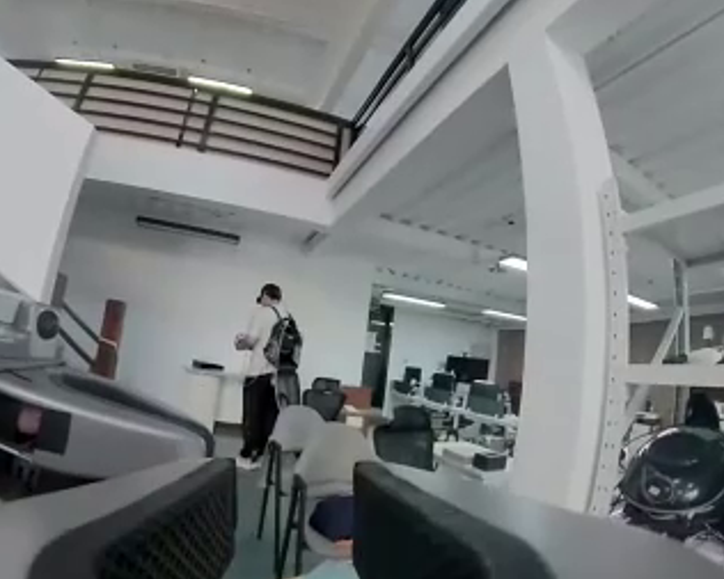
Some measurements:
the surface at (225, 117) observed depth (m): 3.18
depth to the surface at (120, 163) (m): 2.63
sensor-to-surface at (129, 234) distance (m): 3.56
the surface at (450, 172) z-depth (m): 2.72
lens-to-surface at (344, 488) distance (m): 1.47
